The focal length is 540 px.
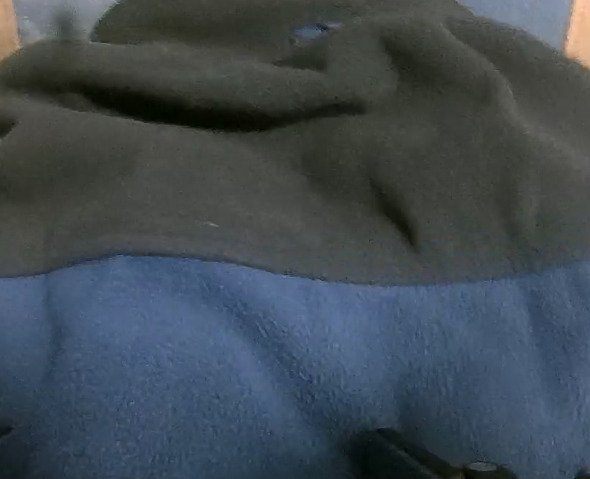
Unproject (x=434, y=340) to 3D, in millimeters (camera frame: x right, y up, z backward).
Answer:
(42, -29, -152)

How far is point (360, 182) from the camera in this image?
0.587 ft

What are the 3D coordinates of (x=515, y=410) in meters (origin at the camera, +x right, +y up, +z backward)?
(0.067, -0.047, -0.141)

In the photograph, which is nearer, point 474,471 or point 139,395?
point 474,471

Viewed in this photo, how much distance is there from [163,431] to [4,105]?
0.470ft

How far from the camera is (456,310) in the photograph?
0.523ft

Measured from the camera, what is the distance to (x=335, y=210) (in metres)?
0.17

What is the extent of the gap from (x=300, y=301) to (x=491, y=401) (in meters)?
0.06

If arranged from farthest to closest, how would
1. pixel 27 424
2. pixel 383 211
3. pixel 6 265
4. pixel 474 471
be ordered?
pixel 383 211, pixel 6 265, pixel 27 424, pixel 474 471

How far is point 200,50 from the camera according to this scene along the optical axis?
8.16 inches

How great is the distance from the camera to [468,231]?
0.571ft

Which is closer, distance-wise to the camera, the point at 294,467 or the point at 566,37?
the point at 294,467

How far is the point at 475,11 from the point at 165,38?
188 mm

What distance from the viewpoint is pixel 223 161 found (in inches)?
6.81

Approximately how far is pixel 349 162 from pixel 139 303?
0.284 ft

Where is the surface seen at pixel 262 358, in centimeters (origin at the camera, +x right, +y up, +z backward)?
(-0.8, -3.2, -13.7)

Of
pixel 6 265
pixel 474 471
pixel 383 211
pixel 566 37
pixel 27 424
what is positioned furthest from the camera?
pixel 566 37

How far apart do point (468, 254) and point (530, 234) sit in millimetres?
26

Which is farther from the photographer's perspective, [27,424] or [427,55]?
[427,55]

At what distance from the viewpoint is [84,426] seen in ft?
0.38

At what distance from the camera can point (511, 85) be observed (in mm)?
192

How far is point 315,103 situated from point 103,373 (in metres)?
0.12

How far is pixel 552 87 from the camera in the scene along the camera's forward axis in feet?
0.66
